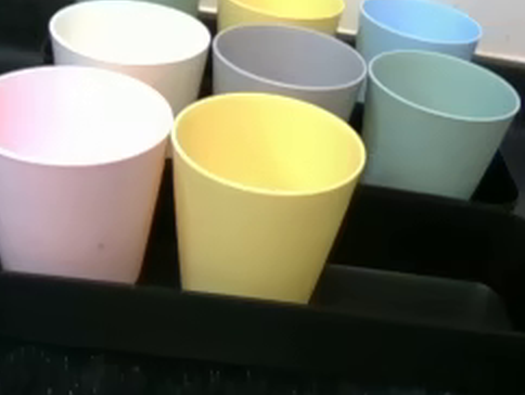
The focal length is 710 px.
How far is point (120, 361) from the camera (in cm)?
28.4
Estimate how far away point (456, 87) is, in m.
0.377
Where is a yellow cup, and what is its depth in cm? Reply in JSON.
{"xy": [265, 153], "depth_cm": 30.4}
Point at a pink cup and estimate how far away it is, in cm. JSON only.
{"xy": [68, 126], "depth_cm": 29.3}
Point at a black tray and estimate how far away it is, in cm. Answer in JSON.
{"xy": [474, 330], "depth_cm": 27.1}
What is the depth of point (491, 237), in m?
0.340
